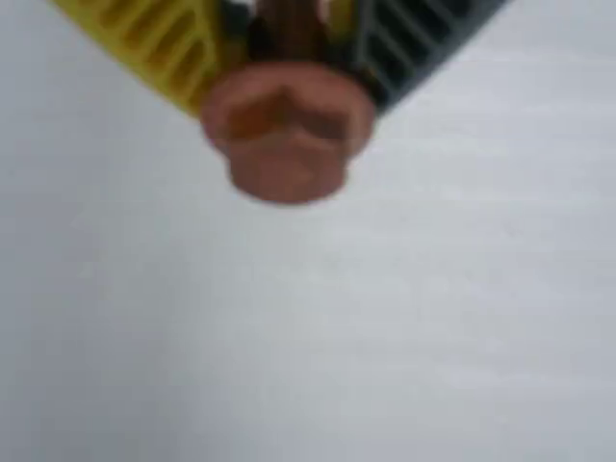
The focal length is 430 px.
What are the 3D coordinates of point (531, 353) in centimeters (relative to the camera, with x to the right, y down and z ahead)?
(12.5, 6.8, 24.4)

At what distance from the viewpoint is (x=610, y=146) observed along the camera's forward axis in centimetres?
25.2

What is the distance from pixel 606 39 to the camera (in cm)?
25.8

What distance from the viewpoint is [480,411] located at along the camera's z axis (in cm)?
24.4

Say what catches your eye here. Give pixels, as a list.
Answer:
- copper-coloured bolt (287,131)

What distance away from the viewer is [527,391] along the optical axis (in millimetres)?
242

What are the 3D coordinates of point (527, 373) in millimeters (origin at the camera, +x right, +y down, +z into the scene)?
(123, 79, 243)

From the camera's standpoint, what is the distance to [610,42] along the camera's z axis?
257 mm

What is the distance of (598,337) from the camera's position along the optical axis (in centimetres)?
24.1

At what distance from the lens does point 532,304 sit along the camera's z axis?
0.25 meters

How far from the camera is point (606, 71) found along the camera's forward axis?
25.6cm
